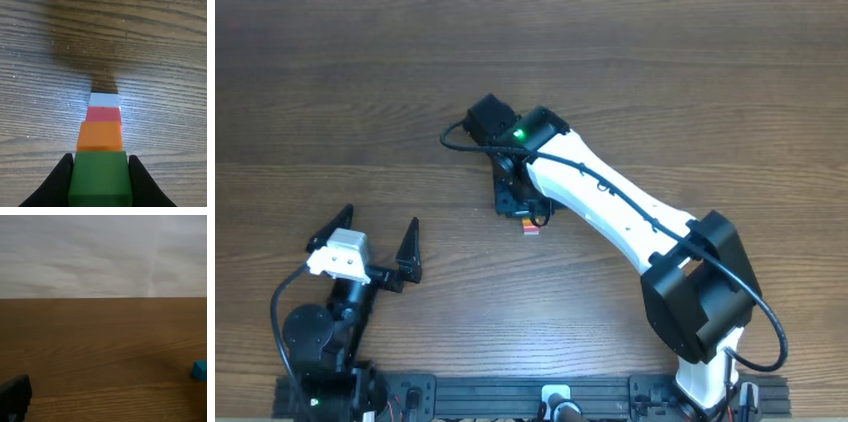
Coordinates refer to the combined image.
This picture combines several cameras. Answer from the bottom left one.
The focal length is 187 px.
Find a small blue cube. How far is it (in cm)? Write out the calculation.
Location: (202, 370)
Edges: (202, 360), (202, 380)
Size in the image = 380 - 360 = 20 px
Actual size ≈ 3.8 cm
Distance = focal length × actual size / size in the image = 187 × 3.8 / 20 = 35.5 cm
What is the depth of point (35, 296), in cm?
60.2
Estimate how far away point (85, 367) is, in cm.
35.1
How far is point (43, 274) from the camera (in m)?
0.57
